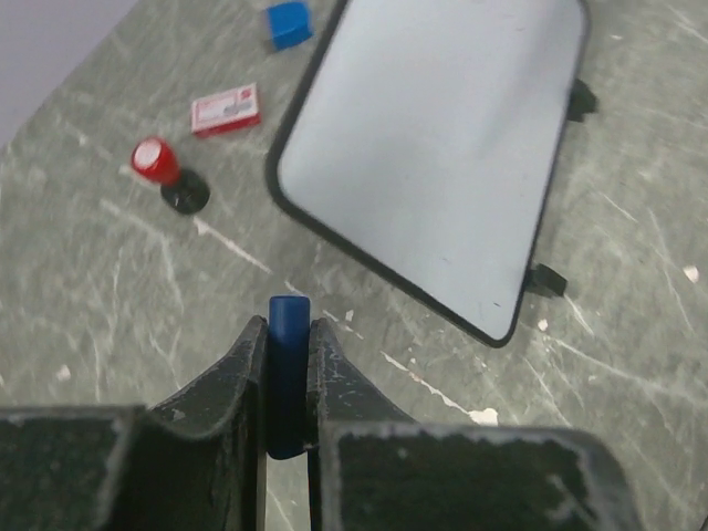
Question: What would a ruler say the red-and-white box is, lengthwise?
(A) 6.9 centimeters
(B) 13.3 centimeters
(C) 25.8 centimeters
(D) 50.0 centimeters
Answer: (A)

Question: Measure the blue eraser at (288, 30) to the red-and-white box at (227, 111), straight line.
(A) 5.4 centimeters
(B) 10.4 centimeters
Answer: (B)

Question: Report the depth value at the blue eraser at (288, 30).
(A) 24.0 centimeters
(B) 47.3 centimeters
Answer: (B)

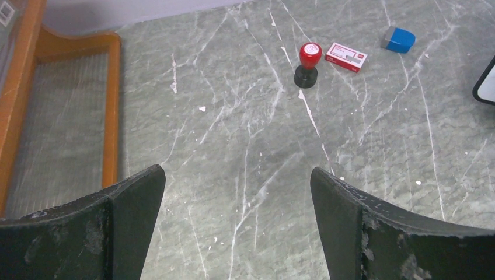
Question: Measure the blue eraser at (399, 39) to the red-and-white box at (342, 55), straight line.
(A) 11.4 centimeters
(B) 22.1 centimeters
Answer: (A)

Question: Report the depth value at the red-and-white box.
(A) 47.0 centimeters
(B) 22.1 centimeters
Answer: (A)

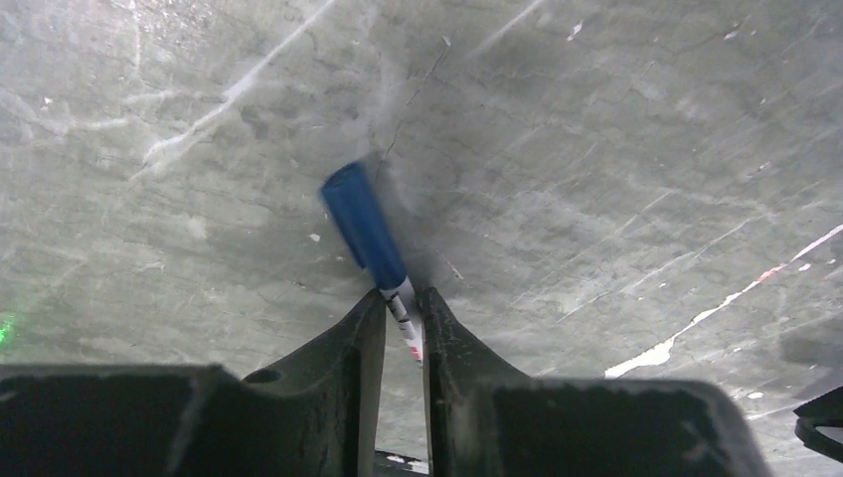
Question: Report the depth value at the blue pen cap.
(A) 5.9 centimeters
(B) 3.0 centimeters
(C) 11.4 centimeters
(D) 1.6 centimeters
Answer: (C)

